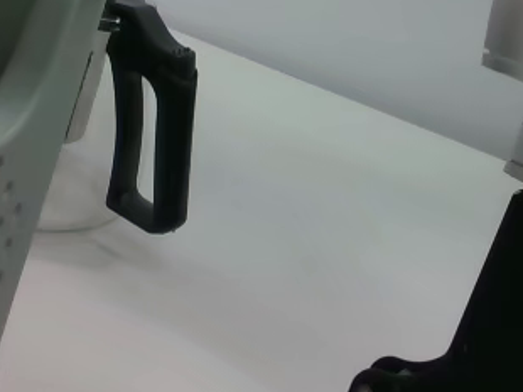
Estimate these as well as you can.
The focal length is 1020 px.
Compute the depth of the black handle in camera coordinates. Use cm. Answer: Roughly 47 cm from the viewpoint.
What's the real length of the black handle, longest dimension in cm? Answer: It comes to about 11 cm.
